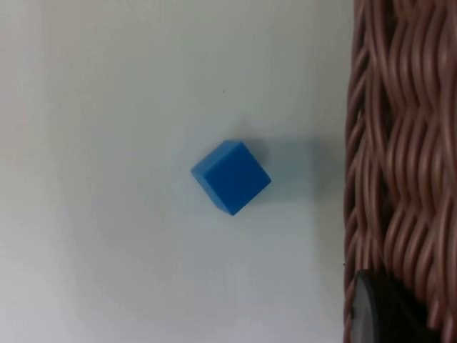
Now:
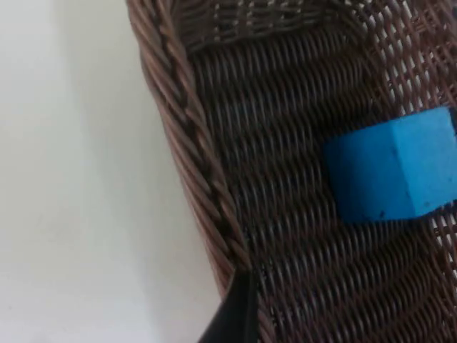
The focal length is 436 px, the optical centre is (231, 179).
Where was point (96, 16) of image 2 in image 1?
out of view
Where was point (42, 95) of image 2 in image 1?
out of view
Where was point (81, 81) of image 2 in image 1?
out of view
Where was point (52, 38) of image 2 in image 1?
out of view
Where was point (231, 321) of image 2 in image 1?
on the gripper
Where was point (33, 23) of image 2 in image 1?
out of view
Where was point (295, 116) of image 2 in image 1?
out of view
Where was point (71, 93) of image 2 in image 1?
out of view
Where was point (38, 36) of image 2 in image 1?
out of view
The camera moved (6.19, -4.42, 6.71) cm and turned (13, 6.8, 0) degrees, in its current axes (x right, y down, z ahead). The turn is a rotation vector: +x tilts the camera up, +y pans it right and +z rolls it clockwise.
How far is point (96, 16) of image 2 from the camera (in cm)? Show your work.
Match in image 1: out of view, so can't triangulate
Depth: about 23.2 cm
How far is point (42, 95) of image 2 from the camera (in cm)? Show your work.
Match in image 1: out of view, so can't triangulate
Depth: about 21.5 cm
